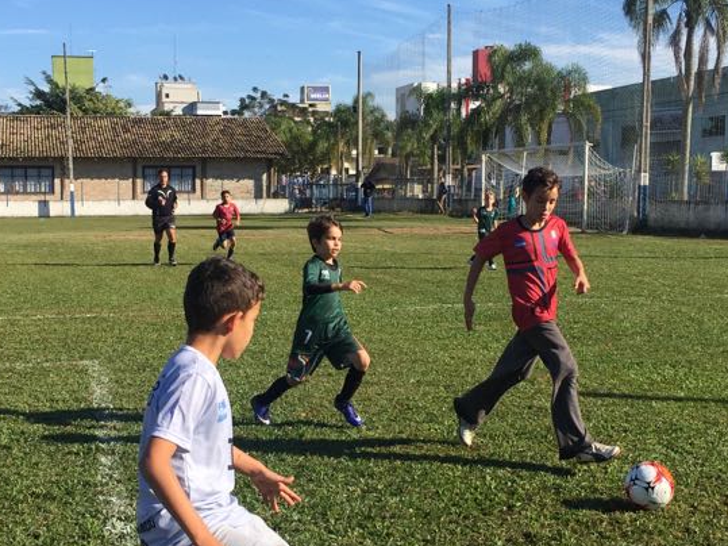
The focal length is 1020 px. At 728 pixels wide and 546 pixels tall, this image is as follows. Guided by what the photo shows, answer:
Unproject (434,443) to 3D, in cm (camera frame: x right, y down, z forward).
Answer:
(47, 113, 675)

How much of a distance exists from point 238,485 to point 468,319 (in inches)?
77.9

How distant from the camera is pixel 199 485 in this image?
10.2 feet

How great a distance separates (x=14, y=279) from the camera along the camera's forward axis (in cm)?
1865

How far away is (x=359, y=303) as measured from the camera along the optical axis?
14.6 metres

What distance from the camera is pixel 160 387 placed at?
10.0ft

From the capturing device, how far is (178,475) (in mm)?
3048

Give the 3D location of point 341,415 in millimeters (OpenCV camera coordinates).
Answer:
(-171, 1064, 7598)

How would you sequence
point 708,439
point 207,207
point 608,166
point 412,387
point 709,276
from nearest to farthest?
point 708,439, point 412,387, point 709,276, point 608,166, point 207,207

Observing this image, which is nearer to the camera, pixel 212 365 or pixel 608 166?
pixel 212 365

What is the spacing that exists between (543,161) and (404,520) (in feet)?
132

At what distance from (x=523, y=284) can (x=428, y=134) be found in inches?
2271

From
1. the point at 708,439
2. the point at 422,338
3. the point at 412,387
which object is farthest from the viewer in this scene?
the point at 422,338

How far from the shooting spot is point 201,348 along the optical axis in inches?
127

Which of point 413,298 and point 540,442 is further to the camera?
point 413,298

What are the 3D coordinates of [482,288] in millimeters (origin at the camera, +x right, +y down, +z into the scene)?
(1944, 260, 16735)

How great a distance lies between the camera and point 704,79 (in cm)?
4474

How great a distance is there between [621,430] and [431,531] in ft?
8.23

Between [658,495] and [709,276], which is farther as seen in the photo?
[709,276]

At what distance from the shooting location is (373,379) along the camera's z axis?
8.91m

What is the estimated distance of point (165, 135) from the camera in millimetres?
65100

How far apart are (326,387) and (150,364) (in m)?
1.98

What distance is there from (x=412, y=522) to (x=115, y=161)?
200 feet
